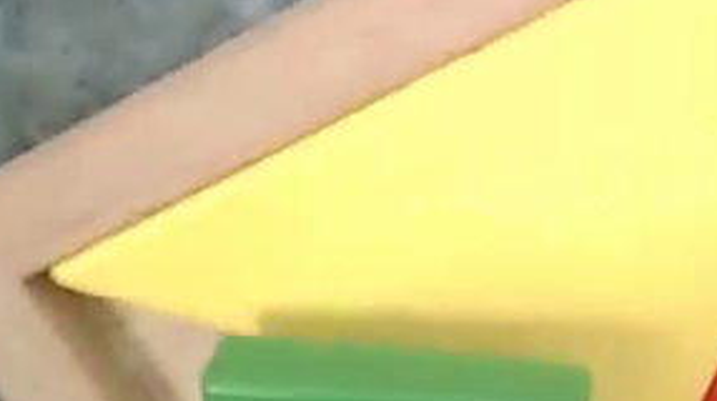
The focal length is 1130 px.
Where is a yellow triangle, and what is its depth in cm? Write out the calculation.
Pixel: (582, 191)
Endpoints: (519, 30), (703, 390)
Size in the image = √((703 - 519)² + (390 - 30)²) = 404 px
Actual size ≈ 4.5 cm
Depth = focal length × actual size / size in the image = 1130 × 4.5 / 404 = 12.6 cm
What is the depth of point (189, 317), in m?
0.127
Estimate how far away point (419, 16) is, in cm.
11.3
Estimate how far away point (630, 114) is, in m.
0.114
